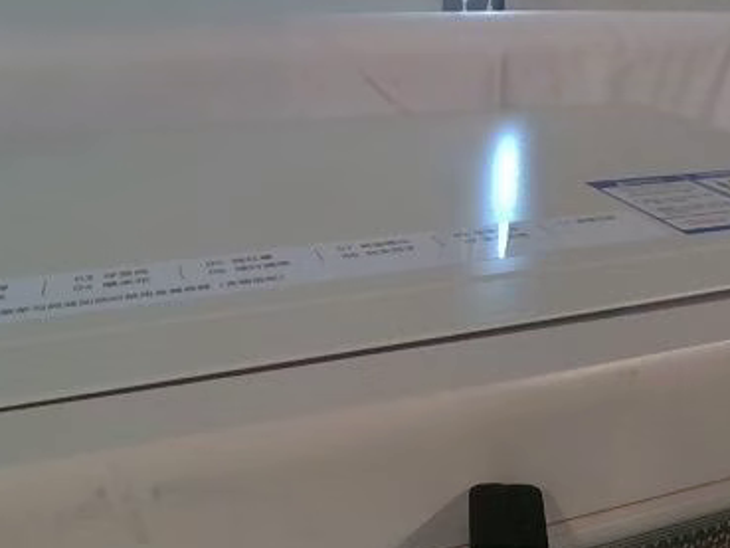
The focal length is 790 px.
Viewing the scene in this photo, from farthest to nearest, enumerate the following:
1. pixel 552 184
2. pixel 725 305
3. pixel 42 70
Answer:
pixel 42 70 > pixel 552 184 > pixel 725 305

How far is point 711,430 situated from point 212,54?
352 mm

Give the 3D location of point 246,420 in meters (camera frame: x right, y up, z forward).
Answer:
(-0.024, -0.030, 0.168)

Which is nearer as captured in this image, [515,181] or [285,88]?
[515,181]

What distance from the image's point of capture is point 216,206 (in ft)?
0.938

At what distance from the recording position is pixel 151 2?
0.655 meters

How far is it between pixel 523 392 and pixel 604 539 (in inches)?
1.84

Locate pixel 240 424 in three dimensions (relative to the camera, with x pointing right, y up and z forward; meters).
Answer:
(-0.025, -0.031, 0.167)

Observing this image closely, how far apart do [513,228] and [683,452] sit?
9.6cm

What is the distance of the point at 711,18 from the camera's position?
564 mm

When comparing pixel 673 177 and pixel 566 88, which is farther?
pixel 566 88

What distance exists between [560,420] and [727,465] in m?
0.053

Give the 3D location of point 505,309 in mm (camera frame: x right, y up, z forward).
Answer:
(36, -9, 197)

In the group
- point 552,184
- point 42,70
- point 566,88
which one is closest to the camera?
point 552,184

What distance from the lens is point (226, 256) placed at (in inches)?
9.28

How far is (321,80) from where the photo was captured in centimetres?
47.1

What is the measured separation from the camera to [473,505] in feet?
0.564

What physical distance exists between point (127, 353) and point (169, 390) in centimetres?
1.7

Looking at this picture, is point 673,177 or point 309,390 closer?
point 309,390

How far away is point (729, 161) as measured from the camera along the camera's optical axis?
0.343 meters

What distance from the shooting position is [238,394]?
0.174 meters

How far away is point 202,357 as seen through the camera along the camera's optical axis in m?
0.183

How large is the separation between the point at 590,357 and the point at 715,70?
0.479 m
